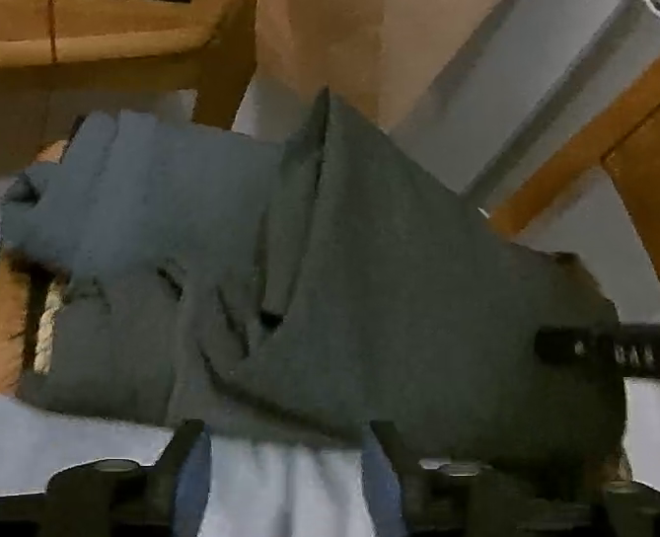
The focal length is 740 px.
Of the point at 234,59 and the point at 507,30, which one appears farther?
the point at 507,30

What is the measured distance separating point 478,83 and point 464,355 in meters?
0.59

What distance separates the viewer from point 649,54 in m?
0.64

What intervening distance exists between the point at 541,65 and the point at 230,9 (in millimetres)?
353

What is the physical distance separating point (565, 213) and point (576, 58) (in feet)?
0.75

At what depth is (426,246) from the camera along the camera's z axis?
15.93 inches

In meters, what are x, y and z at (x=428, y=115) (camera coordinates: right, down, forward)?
(0.135, -0.208, 0.989)

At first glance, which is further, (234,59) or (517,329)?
(234,59)

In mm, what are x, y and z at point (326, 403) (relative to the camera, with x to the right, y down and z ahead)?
(-2, 64, 350)

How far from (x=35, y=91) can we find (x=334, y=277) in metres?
0.42

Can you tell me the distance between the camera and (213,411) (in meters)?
0.35

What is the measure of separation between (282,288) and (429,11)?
0.31 metres

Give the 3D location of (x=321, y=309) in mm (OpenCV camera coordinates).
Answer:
(-4, 20, 357)

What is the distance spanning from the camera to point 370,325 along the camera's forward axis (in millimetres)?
370

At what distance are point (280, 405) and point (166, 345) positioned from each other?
0.07 meters

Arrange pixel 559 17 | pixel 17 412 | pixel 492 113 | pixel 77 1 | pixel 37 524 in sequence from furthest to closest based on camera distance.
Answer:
pixel 492 113, pixel 559 17, pixel 77 1, pixel 17 412, pixel 37 524

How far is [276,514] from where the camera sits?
0.33m

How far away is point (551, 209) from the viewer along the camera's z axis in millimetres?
586

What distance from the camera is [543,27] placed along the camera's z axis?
0.78 metres

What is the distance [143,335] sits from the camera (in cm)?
36.9

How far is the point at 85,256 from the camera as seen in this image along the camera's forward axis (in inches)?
15.82

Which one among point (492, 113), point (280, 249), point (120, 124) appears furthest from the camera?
point (492, 113)
